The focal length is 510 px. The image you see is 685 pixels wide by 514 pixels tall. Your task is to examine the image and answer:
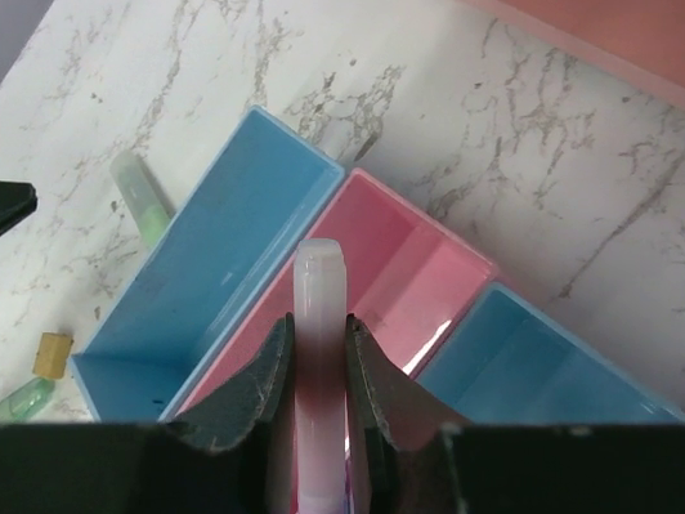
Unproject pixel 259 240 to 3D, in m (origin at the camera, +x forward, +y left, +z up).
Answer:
(0.294, 0.049, 0.010)

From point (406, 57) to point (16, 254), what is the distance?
38.5 centimetres

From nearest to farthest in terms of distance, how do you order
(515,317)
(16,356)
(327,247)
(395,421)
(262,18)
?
(395,421)
(327,247)
(515,317)
(262,18)
(16,356)

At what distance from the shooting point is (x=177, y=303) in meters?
0.28

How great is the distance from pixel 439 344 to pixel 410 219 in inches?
3.39

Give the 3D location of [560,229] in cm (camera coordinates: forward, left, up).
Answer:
(23.4, -10.0, 1.2)

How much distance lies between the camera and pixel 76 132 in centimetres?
44.8

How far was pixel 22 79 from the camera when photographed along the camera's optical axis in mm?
523

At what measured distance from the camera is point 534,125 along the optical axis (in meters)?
0.25

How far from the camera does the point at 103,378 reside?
0.26 meters

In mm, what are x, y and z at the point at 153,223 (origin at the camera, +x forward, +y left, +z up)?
(369, 140, 25)

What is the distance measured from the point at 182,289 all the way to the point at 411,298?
0.416 feet

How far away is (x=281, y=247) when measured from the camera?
0.30 m

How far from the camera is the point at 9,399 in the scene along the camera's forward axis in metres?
0.38

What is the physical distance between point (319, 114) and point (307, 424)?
22.5 centimetres

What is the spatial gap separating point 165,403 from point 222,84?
0.23 metres

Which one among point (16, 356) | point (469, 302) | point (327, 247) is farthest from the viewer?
point (16, 356)

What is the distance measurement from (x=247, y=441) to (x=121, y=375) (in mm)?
239

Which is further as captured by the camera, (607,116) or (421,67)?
(421,67)

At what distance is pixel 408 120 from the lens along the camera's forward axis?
0.29m

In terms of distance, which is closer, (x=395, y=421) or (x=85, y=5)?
(x=395, y=421)

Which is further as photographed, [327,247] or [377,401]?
[327,247]

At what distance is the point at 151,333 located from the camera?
284 millimetres
